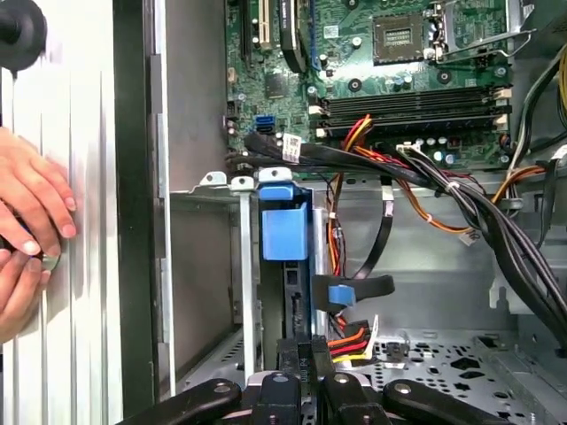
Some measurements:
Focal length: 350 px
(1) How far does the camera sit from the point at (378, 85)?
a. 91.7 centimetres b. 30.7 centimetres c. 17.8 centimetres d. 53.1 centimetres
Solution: b
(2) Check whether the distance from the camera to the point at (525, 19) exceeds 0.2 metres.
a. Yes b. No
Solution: a
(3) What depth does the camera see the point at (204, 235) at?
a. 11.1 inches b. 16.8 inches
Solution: a
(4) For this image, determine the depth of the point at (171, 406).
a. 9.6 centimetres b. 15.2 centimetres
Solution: a
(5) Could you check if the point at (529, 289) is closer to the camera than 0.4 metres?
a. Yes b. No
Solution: a
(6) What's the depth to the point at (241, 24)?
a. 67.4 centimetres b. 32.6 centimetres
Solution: b
